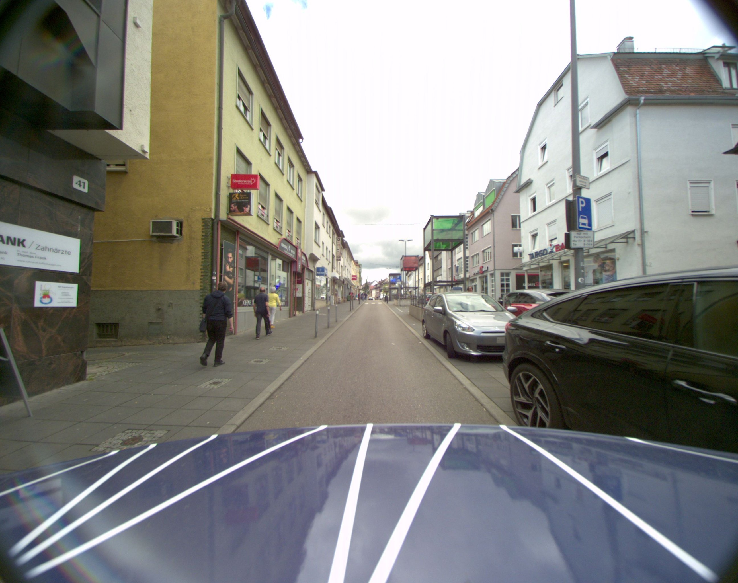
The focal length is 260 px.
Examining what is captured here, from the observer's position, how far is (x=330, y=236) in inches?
1069

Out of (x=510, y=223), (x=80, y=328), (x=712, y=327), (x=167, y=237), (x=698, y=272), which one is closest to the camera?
(x=712, y=327)

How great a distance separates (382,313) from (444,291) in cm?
3109

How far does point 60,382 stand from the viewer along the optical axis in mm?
3858

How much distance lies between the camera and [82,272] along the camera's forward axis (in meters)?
4.20

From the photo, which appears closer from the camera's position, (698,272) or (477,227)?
(698,272)

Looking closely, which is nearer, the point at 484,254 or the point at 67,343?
the point at 67,343

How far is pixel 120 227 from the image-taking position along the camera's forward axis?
7308 mm

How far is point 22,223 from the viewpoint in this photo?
3.46 meters

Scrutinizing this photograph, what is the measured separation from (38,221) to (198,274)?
141 inches

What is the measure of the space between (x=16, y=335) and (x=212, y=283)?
403 cm

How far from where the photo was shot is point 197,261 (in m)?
7.24

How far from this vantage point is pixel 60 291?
3900 millimetres

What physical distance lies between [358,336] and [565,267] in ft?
51.2

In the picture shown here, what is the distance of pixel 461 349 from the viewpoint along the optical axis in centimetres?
528

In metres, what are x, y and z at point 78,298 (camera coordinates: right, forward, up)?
(-4.63, 4.11, -0.07)

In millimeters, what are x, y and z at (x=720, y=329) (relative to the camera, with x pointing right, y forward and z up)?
(1903, 1408, -191)

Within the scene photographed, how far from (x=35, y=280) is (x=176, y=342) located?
390 cm

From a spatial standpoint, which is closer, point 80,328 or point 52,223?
point 52,223

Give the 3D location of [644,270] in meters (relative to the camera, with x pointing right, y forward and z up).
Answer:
(12.65, 11.96, 1.08)

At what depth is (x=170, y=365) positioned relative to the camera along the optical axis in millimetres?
5614

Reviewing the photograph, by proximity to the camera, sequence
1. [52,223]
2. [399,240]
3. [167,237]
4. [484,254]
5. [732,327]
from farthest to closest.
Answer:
1. [399,240]
2. [484,254]
3. [167,237]
4. [52,223]
5. [732,327]

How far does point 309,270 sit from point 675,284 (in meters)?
19.9
